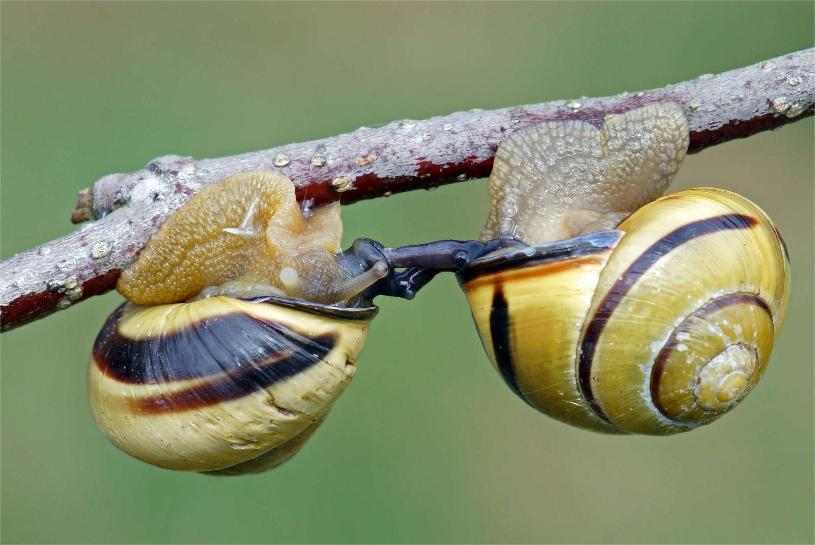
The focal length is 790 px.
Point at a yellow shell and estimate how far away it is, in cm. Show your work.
Pixel: (639, 316)
Edge pixels: (485, 347), (788, 281)
Size in the image = √((788 - 485)² + (347 - 281)²) = 310 px
Physical size ≈ 2.0 cm
Distance = focal length × physical size / size in the image = 790 × 2.0 / 310 = 5.1 cm
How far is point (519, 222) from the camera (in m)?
0.059
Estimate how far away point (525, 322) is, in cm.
5.2
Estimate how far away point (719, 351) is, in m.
0.050
